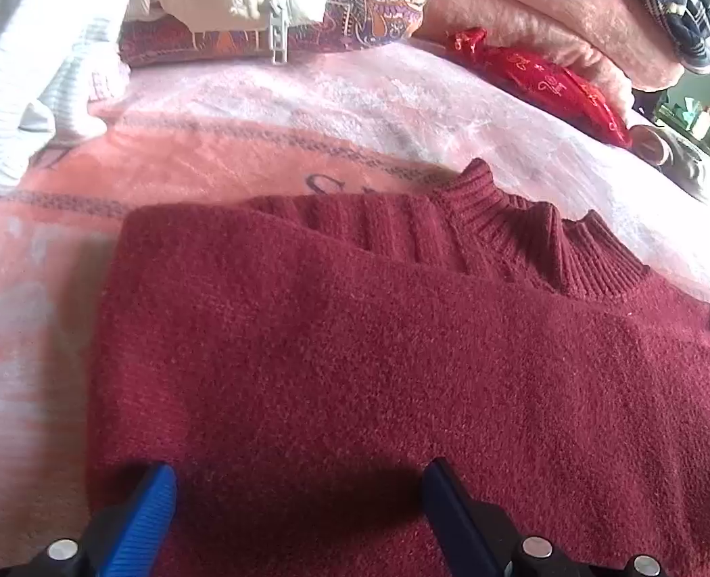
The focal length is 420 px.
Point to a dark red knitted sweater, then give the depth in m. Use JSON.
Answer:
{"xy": [401, 383], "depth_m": 0.133}

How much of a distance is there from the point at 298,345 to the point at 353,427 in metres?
0.033

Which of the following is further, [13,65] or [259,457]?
[13,65]

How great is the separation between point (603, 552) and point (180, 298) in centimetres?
17.8

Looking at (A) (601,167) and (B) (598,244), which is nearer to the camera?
(B) (598,244)

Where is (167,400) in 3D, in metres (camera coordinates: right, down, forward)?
(-0.056, 0.033, 0.112)

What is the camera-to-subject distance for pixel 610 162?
1.412 ft

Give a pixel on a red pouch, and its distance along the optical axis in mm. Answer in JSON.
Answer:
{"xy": [549, 77], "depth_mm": 494}

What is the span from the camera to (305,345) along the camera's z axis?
13.4cm

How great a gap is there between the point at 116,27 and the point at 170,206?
0.572ft

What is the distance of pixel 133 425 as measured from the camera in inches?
4.06

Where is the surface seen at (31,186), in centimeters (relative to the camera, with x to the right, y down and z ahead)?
(-20.6, -7.8, 20.6)

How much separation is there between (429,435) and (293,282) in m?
0.072

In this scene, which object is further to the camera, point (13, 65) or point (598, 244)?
point (598, 244)

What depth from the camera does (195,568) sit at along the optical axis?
84 mm

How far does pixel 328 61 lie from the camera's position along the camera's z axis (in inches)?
16.39

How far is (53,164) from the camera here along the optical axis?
22.3 cm

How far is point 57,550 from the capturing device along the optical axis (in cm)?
5.3

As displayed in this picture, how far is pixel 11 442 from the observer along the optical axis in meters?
0.105
